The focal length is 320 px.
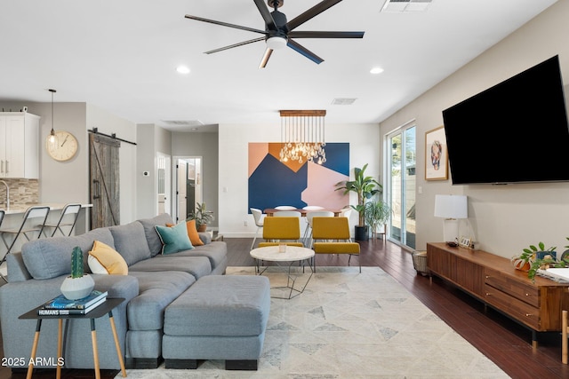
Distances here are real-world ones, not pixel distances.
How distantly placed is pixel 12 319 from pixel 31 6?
257 centimetres

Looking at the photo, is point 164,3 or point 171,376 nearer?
point 171,376

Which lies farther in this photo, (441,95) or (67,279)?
(441,95)

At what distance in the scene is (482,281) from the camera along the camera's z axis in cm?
303

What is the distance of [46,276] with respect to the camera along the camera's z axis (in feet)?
7.07

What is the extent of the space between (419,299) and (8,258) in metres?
3.65

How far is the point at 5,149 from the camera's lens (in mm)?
5367

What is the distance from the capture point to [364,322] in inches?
111

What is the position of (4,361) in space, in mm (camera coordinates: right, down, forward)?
(-1900, 1172, 2141)

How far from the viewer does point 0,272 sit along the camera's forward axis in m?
4.07

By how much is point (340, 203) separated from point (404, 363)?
5.61 metres

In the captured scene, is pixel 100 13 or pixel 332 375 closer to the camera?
pixel 332 375

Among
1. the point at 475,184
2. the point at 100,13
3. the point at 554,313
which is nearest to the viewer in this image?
the point at 554,313

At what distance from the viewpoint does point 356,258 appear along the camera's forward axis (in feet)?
17.7

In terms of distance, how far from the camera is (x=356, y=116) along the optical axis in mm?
6953

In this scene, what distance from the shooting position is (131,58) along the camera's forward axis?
379cm

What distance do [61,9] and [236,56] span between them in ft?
5.60

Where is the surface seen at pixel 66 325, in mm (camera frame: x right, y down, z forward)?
(-1386, 864, 2000)

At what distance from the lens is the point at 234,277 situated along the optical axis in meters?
2.80

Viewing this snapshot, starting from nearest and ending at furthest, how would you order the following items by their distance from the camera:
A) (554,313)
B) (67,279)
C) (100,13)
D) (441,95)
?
(67,279)
(554,313)
(100,13)
(441,95)

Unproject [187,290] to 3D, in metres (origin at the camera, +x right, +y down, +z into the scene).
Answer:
(-0.76, 0.79, 2.46)

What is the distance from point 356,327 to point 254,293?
3.32 feet

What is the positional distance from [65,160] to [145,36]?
3.70m
